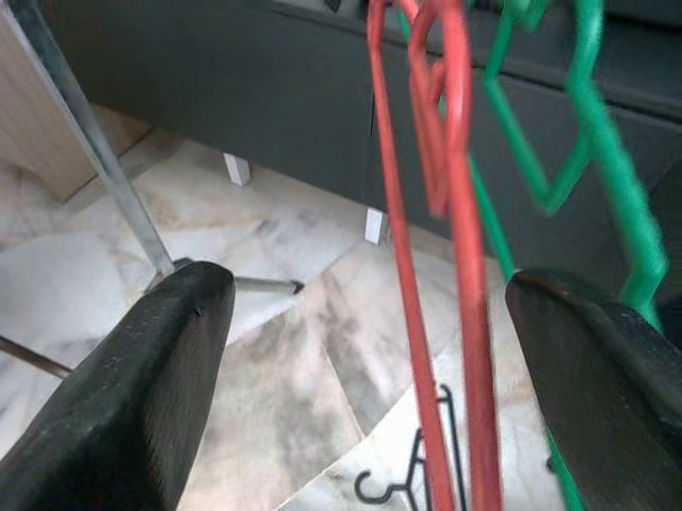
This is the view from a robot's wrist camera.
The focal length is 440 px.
The z-distance from the camera to point (374,454) is 763 mm.
The scene depth at point (514,478) is 739 mm.
Looking through the camera, point (220,148) is about 879 mm away.
Looking through the camera, point (611,397) is about 66 mm away.
From the viewpoint of this photo, point (77,244) is 1012 mm away.
